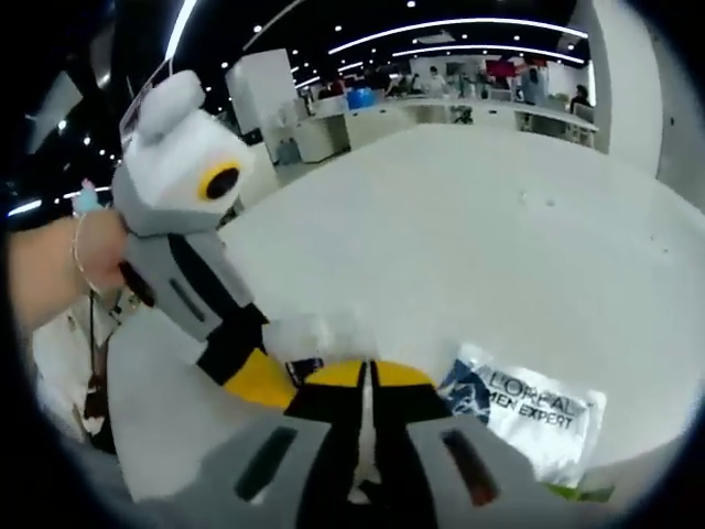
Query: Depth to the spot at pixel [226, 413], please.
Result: around 0.117 meters
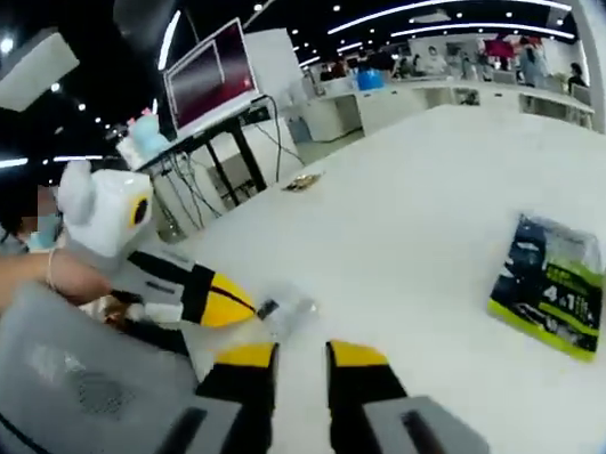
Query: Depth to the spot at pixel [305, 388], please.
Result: around 0.137 meters
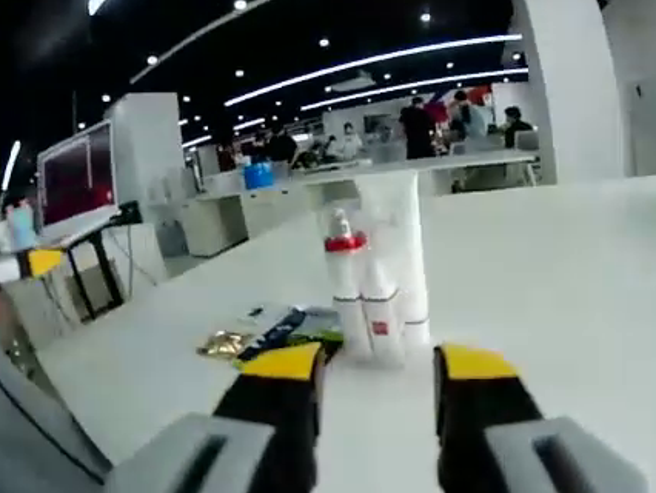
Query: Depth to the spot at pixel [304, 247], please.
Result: around 0.809 meters
